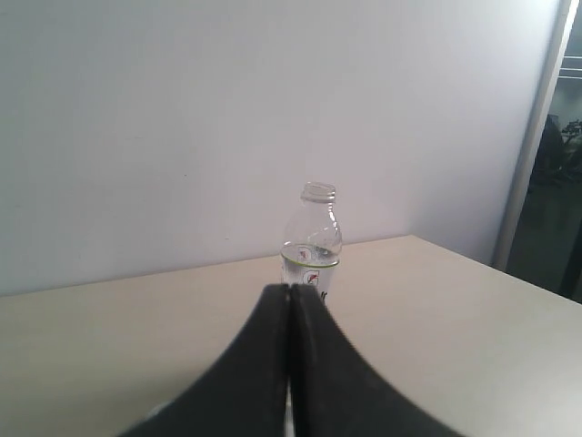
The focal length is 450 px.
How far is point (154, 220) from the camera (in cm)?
70.0
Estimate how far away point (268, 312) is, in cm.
9.8
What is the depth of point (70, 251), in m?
0.641
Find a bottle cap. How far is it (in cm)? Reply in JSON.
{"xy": [316, 191], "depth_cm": 50.2}
